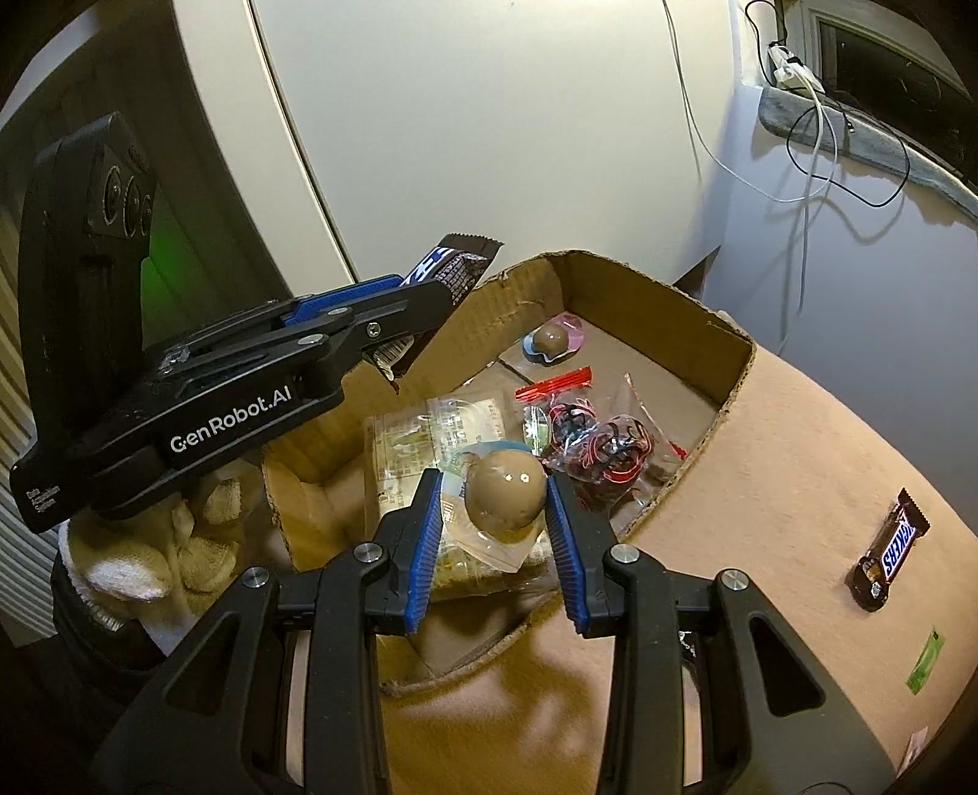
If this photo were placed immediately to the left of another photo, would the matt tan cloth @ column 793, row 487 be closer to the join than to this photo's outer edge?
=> yes
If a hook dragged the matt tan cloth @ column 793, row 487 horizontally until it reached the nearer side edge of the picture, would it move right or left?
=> right
